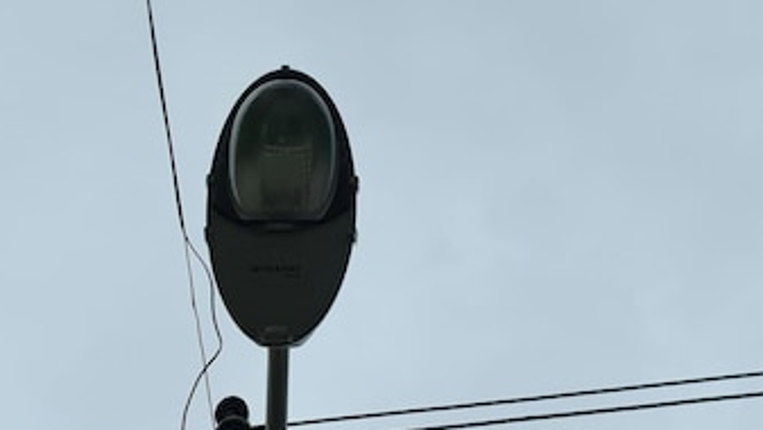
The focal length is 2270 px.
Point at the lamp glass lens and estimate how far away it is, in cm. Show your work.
Pixel: (281, 155)
Edge pixels: (279, 220), (286, 80)
Apparent size = sqrt((286 - 279)^2 + (220 - 80)^2) = 140 px
True size: about 29.3 cm
Depth = focal length * true size / apparent size = 2270 * 29.3 / 140 = 475.1 cm
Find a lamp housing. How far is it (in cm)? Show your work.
Pixel: (281, 209)
Edge pixels: (275, 347), (286, 69)
Apparent size = sqrt((286 - 275)^2 + (347 - 69)^2) = 278 px
True size: about 59.4 cm
Depth = focal length * true size / apparent size = 2270 * 59.4 / 278 = 485.0 cm
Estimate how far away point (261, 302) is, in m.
4.974
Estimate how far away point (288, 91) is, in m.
4.699
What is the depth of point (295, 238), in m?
4.866
